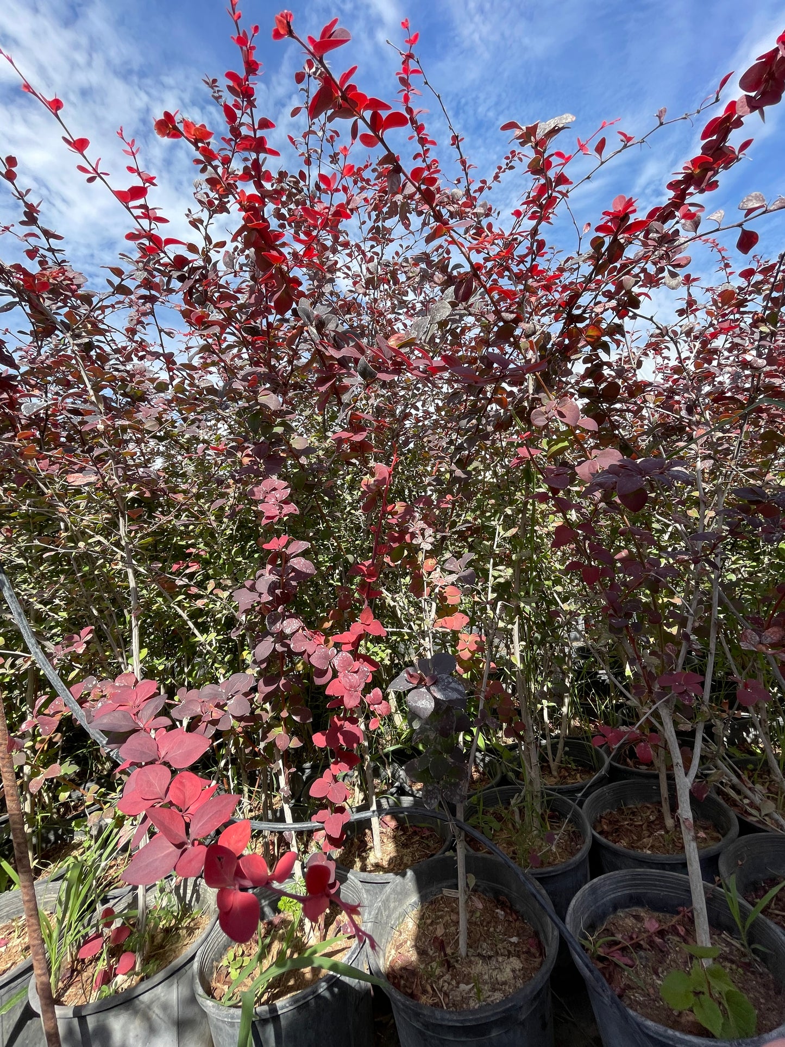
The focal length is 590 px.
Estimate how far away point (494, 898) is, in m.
0.981
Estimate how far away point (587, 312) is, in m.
0.820
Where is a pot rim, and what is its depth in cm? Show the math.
Position in the image: (659, 857)
Edge pixels: (586, 817), (737, 839)
Size in the image = √((737 − 586)² + (839 − 817)²) = 153 px
Physical size ≈ 26.1 cm
Distance from the camera = focal length × physical size ÷ size in the image = 590 × 26.1 ÷ 153 = 100.6 cm
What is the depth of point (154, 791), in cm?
52.5
